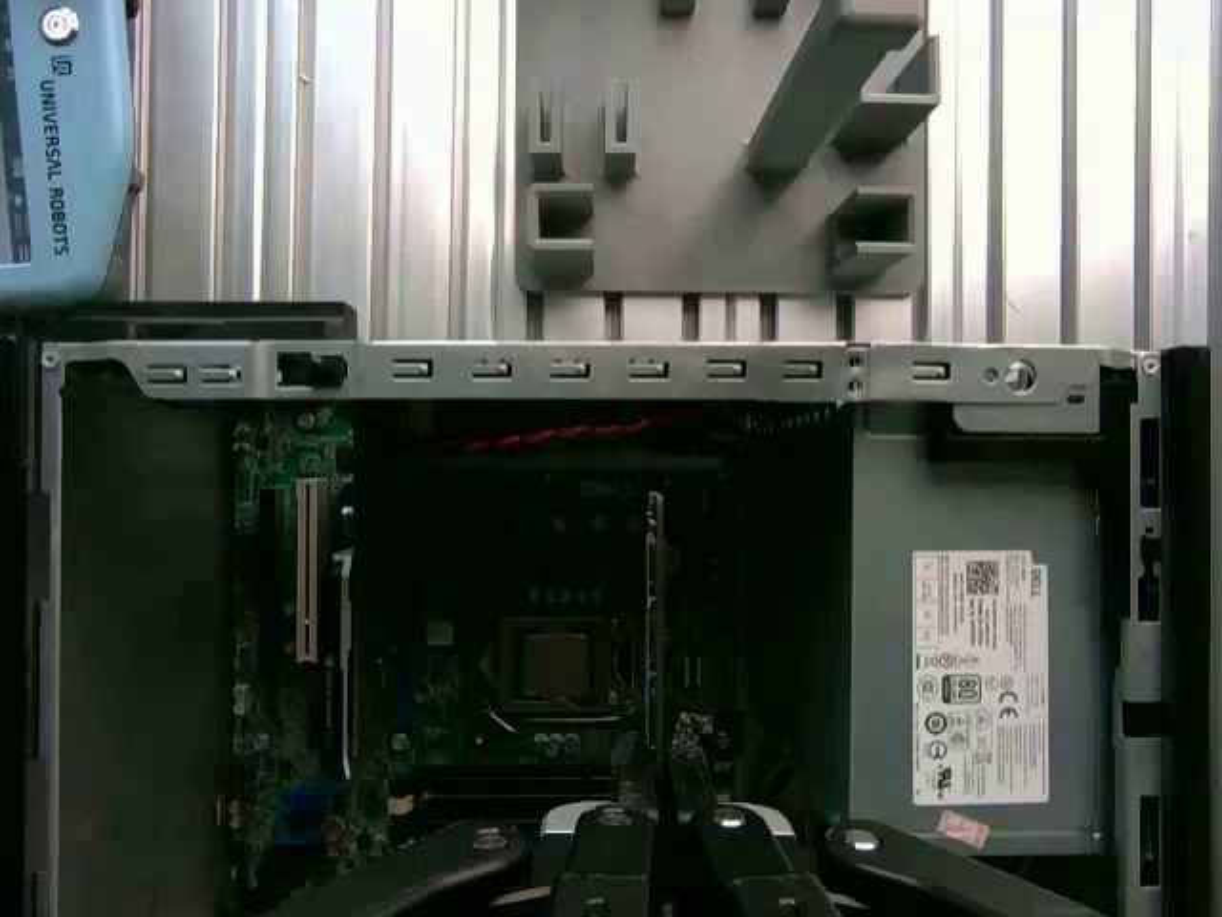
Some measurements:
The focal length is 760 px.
The real-world width of the white label is close to 4.3 centimeters.
Comparing the holder plate and the white label, the more distant object is the holder plate.
Tip to tip, the white label measures about 7.7 centimeters.
